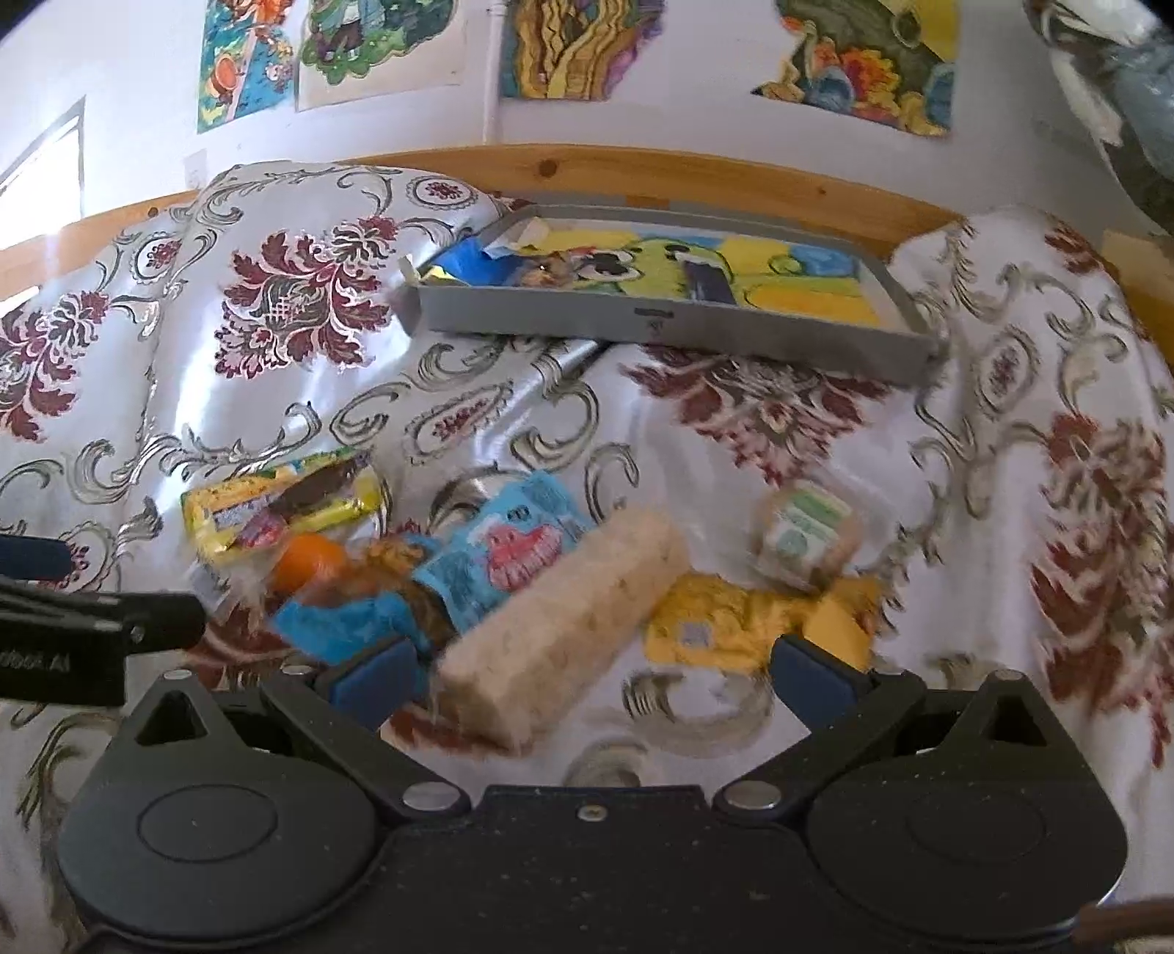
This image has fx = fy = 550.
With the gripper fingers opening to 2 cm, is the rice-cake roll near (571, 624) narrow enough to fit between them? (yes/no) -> No.
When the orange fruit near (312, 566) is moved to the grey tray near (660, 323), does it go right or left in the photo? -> Right.
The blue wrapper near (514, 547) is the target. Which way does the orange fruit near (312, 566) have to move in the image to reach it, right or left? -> Right.
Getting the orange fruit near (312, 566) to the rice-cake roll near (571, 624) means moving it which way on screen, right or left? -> Right.
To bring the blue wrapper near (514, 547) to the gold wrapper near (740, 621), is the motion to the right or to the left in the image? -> Right.
